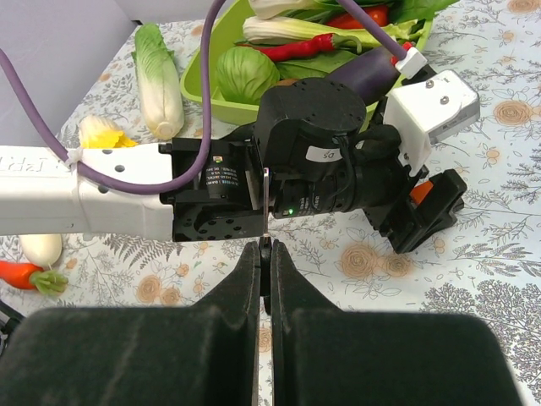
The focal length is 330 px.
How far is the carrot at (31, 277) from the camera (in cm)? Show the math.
Physical span ≈ 3.7 cm
Edge pixels: (30, 289), (34, 266)
Apparent span = √((34 − 30)² + (289 − 266)²) = 23 px
Depth = focal length × physical span ÷ apparent span = 330 × 3.7 ÷ 23 = 53.1 cm
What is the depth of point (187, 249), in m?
0.474
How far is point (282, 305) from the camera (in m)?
0.077
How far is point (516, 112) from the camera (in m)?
0.401
